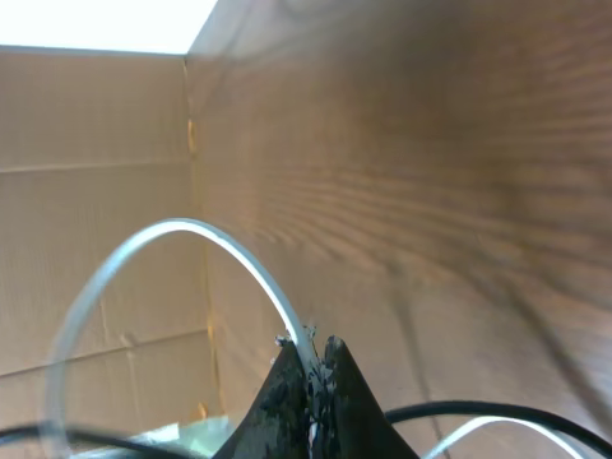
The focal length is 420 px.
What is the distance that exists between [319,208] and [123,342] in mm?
672

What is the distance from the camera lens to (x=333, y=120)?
348 mm

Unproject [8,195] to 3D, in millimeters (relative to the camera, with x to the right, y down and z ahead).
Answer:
(-551, -63, 759)

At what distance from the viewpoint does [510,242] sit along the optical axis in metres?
0.21

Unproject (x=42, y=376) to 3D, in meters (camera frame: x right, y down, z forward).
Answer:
(-0.520, 0.291, 0.811)

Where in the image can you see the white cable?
[184,226]

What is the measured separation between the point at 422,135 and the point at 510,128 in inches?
2.45

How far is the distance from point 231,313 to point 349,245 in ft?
1.54

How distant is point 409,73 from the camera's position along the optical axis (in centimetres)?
25.7

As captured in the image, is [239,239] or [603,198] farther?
[239,239]

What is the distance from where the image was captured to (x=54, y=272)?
801mm

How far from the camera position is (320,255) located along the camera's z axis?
40.2 centimetres

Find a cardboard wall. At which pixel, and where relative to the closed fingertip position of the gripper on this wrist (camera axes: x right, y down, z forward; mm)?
(42, 191), offset (-500, -106, 685)

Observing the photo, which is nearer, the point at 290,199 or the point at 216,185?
the point at 290,199

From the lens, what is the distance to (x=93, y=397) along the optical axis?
33.64 inches

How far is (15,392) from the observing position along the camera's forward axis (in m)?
0.79

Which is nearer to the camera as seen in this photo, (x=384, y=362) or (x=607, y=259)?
(x=607, y=259)

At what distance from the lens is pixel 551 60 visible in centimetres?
17.6

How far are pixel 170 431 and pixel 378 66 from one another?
932mm
